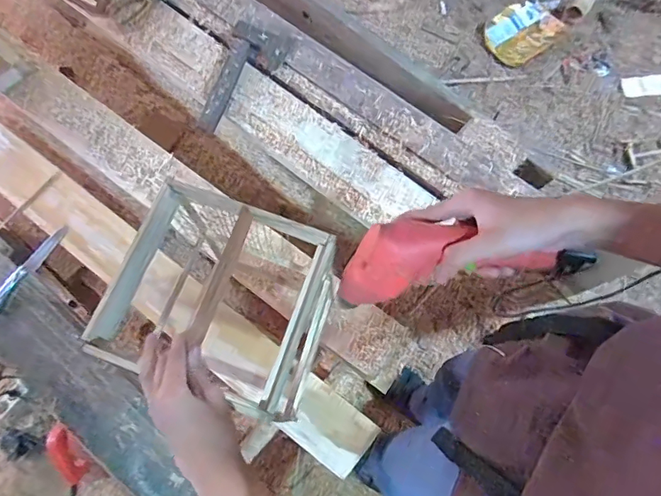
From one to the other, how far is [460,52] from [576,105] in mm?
467

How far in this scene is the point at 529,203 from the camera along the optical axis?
41.1 cm

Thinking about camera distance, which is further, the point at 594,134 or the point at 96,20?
the point at 594,134

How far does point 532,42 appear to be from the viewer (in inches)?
68.40

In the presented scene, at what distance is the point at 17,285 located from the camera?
2.900 ft

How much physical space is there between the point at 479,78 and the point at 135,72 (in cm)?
119.9

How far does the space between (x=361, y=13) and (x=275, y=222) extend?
1.584 meters

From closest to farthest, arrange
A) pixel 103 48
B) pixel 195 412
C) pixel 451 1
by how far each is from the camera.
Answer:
pixel 195 412, pixel 103 48, pixel 451 1

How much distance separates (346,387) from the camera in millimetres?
1357

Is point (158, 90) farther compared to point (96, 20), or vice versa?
point (158, 90)

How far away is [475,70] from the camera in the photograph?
174.7 cm

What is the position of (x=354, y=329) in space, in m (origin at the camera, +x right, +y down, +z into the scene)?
(0.044, 0.152, 0.856)

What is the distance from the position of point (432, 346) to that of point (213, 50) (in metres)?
1.025

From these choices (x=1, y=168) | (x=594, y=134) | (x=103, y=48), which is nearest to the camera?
(x=1, y=168)

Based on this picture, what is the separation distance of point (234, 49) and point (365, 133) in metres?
0.357

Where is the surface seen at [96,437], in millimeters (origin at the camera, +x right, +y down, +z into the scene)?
(-428, 346, 843)

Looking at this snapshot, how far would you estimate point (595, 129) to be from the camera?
164.4 cm

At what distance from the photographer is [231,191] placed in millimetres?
1232

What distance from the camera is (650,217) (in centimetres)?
36.4

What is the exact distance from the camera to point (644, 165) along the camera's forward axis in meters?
1.596

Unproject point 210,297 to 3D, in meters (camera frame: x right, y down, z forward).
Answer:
(-0.135, 0.056, 0.519)

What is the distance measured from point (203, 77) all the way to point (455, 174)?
2.002 feet
